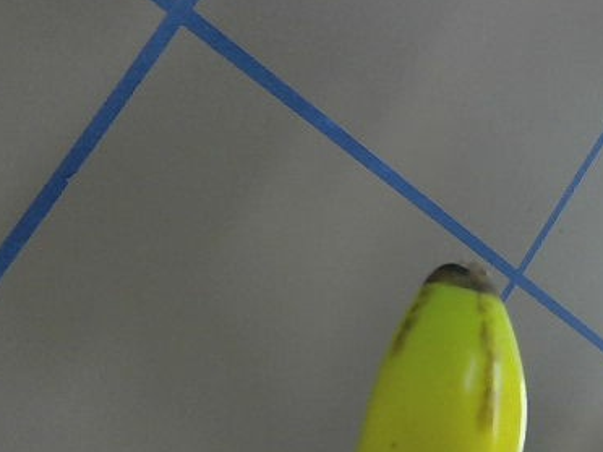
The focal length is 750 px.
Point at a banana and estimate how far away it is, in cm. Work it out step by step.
Position in the image: (443, 431)
Opposite edges: (375, 387), (524, 418)
Apparent span = sqrt((524 - 375)**2 + (418 - 387)**2) = 152 px
Real span ~ 3.1 cm
Depth = focal length * real span / apparent span = 750 * 3.1 / 152 = 15.3 cm
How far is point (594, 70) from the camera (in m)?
0.626
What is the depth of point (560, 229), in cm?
66.7
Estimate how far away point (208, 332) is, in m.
0.468
